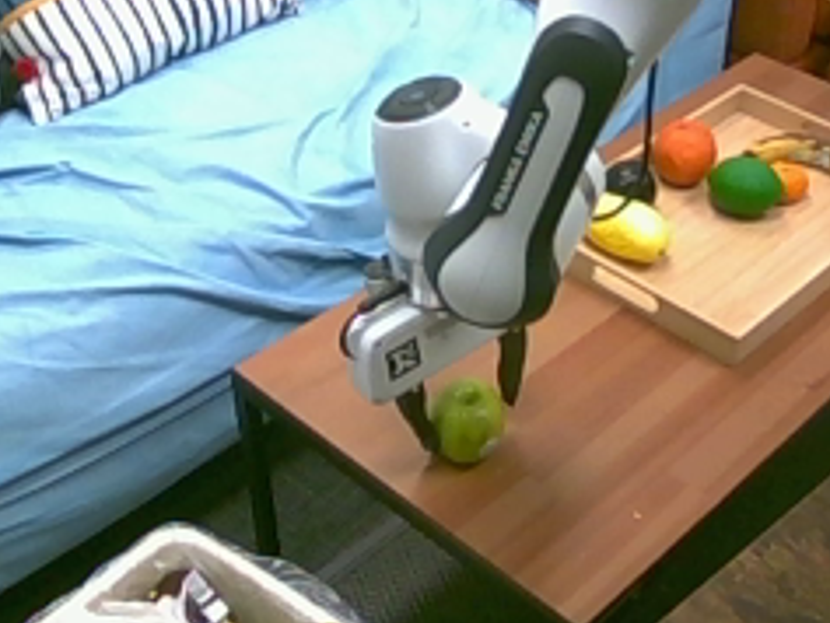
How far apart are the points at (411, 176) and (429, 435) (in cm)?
27.2
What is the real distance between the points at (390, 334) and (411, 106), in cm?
19.4
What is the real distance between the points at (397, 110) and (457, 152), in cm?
5.4
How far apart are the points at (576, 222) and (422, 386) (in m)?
0.249
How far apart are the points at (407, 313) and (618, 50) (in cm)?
33.9
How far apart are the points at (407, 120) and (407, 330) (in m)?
0.191
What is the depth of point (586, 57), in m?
0.885
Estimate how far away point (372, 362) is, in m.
1.118
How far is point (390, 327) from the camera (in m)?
1.115
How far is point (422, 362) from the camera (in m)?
1.153
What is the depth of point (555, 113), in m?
0.906
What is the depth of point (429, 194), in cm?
105.5
